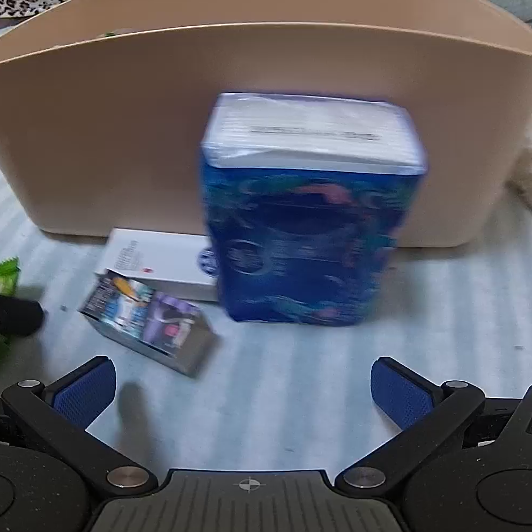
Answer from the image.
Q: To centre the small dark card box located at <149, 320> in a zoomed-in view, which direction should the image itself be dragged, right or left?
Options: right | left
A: right
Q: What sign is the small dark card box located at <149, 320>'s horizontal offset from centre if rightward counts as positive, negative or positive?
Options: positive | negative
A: negative
